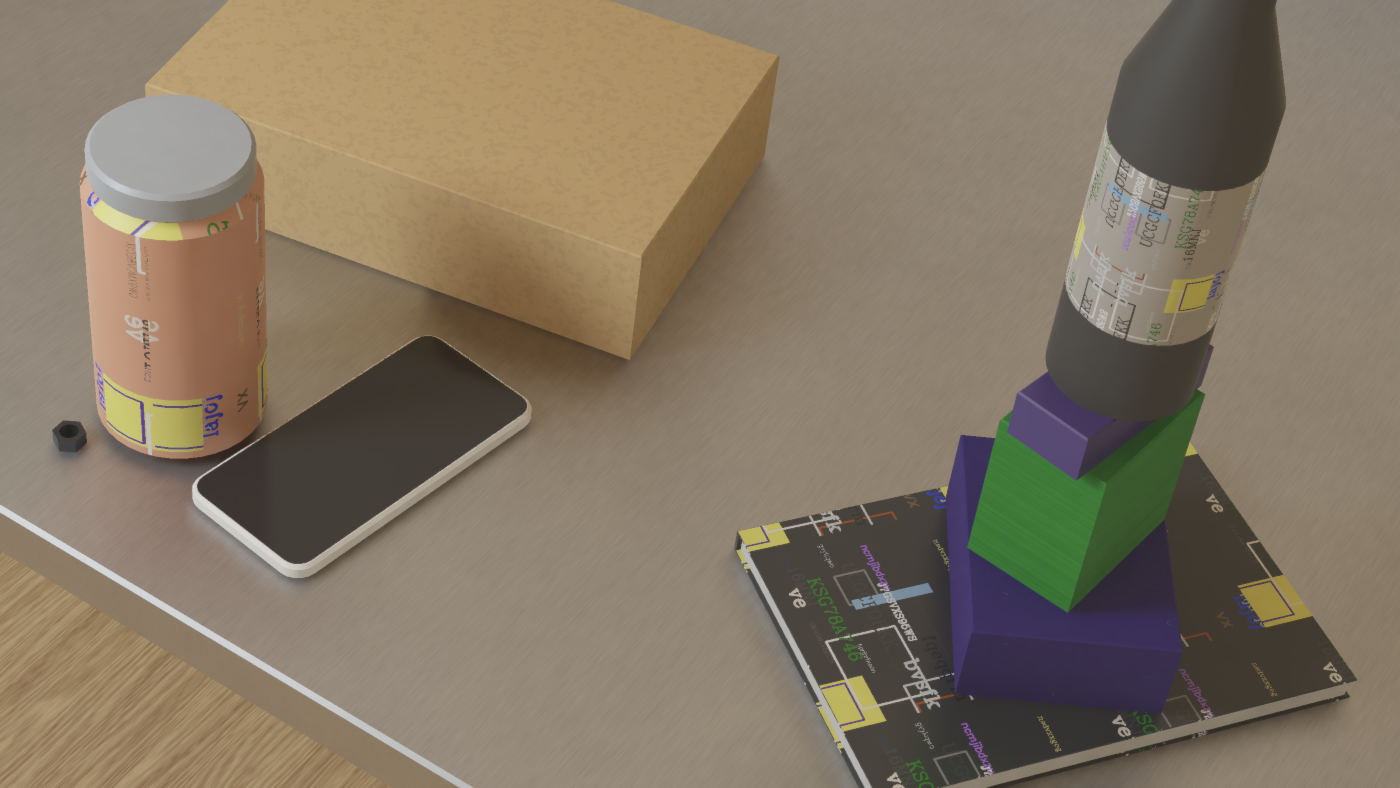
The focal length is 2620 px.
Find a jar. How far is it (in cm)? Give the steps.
Location: (176, 275)
Opposite edges: (171, 95), (176, 457)
Size in pixels = sqrt((176 - 171)^2 + (457 - 95)^2) = 362 px
Actual size ≈ 16.0 cm
Depth = focal length * actual size / size in pixels = 2620 * 16.0 / 362 = 115.8 cm
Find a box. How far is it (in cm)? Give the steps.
Location: (493, 144)
Opposite edges: (202, 28), (724, 215)
Size in pixels = sqrt((724 - 202)^2 + (215 - 28)^2) = 554 px
Actual size ≈ 26.9 cm
Depth = focal length * actual size / size in pixels = 2620 * 26.9 / 554 = 127.2 cm
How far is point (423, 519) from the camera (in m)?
1.140
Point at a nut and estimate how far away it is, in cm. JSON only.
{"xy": [66, 431], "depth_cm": 115.2}
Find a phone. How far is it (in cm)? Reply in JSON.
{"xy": [360, 455], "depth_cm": 115.2}
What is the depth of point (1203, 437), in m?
1.229
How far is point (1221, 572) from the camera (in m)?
1.149
